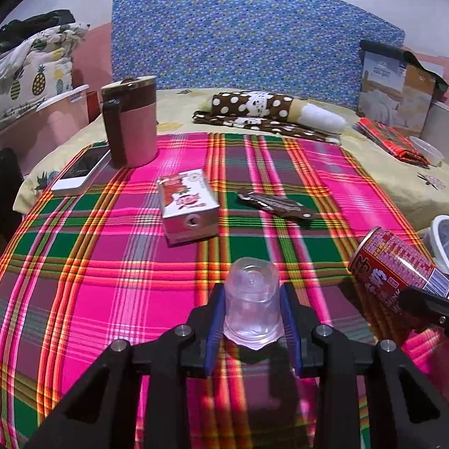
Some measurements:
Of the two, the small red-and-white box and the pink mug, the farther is the pink mug.
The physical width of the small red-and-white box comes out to 5 cm.
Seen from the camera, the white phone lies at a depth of 24 cm.
